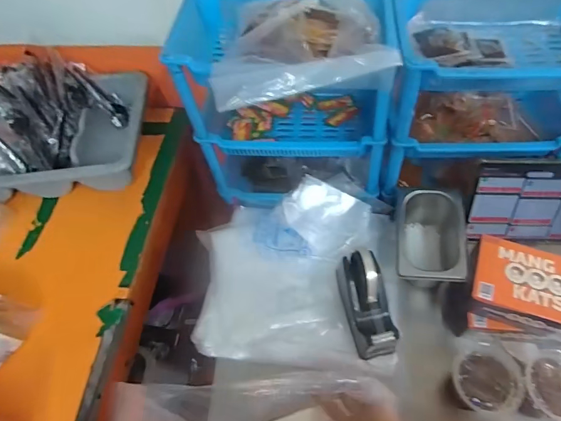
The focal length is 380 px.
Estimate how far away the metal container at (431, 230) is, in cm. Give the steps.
Edge pixels: (430, 189), (430, 283)
Physical span ~ 16.2 cm
Apparent span = 283 - 189 = 94 px
Distance from the camera = focal length * physical span / apparent span = 380 * 16.2 / 94 = 65.5 cm
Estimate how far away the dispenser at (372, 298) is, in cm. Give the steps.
Edge pixels: (353, 251), (384, 356)
Physical span ~ 16.7 cm
Apparent span = sqrt((384 - 353)**2 + (356 - 251)**2) = 109 px
Distance from the camera = focal length * physical span / apparent span = 380 * 16.7 / 109 = 58.2 cm
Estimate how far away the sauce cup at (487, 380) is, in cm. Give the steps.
Edge pixels: (450, 380), (523, 380)
Physical span ~ 9.5 cm
Apparent span = 523 - 450 = 73 px
Distance from the camera = focal length * physical span / apparent span = 380 * 9.5 / 73 = 49.5 cm
